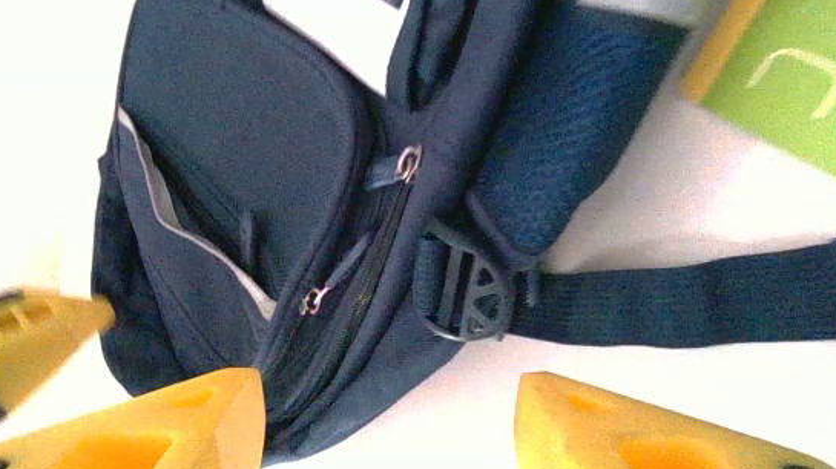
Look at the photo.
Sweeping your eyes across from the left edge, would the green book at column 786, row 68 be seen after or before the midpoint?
after
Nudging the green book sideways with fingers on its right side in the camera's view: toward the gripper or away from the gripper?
toward the gripper
